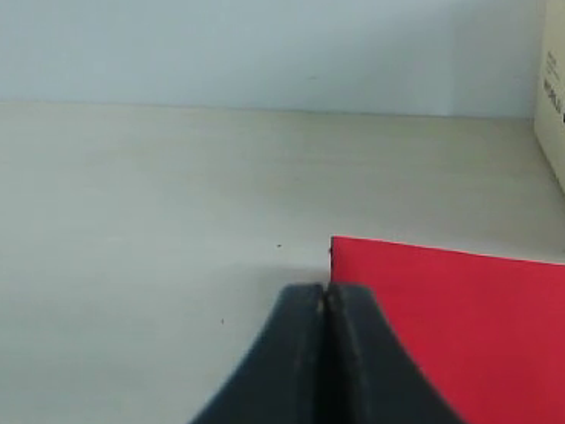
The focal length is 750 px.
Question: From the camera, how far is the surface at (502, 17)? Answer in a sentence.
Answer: The range from the camera to the surface at (502, 17) is 0.634 metres.

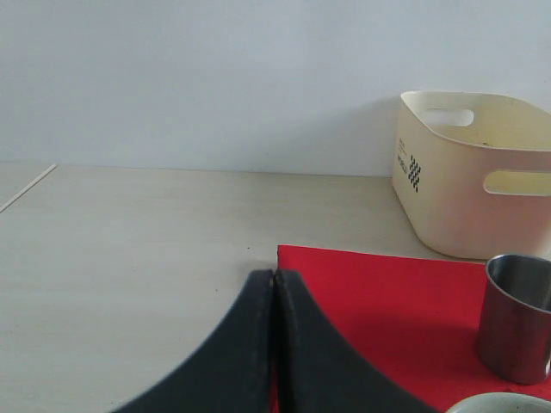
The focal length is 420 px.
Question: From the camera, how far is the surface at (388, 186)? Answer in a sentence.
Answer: The range from the camera to the surface at (388, 186) is 0.670 metres.

